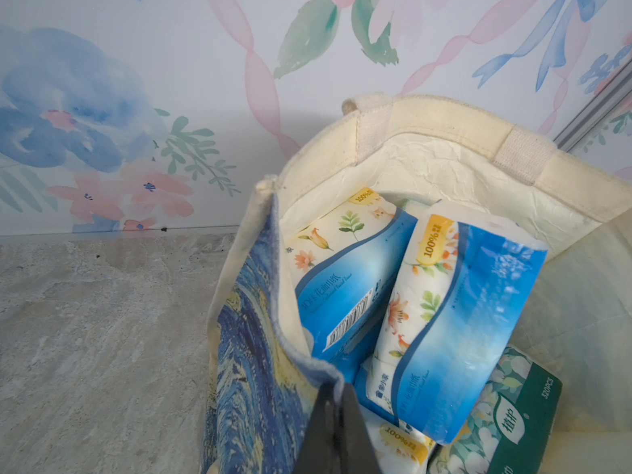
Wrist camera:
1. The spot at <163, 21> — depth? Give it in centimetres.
The spot at <163, 21> sits about 25.3 cm away.
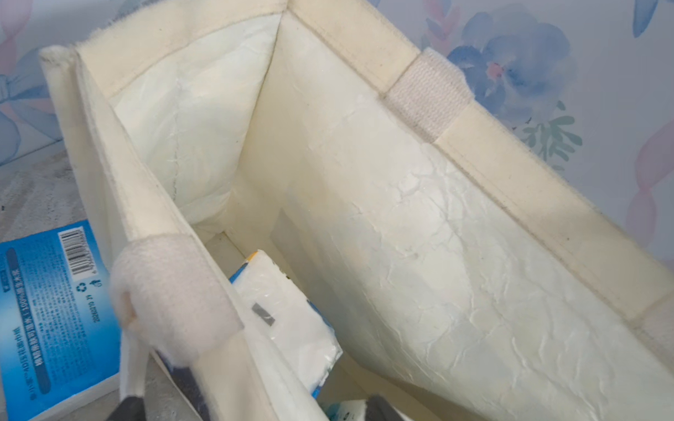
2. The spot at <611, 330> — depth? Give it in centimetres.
The spot at <611, 330> sits about 22.6 cm away.
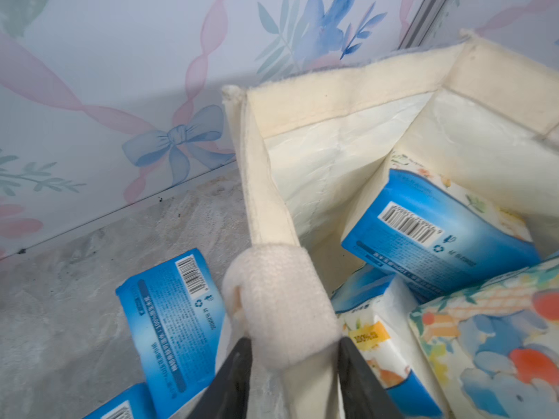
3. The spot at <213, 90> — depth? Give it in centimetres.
The spot at <213, 90> sits about 32.8 cm away.
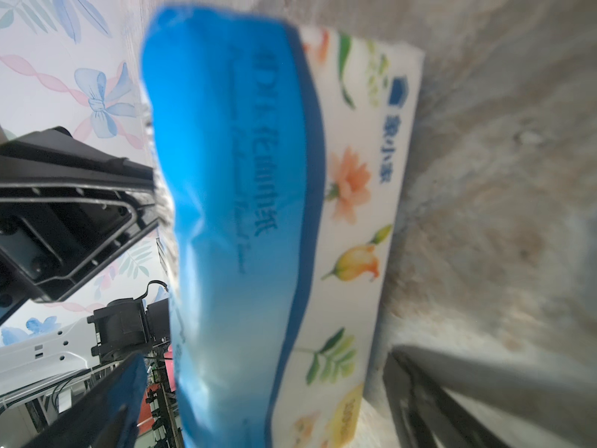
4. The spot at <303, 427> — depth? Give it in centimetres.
The spot at <303, 427> sits about 8.8 cm away.
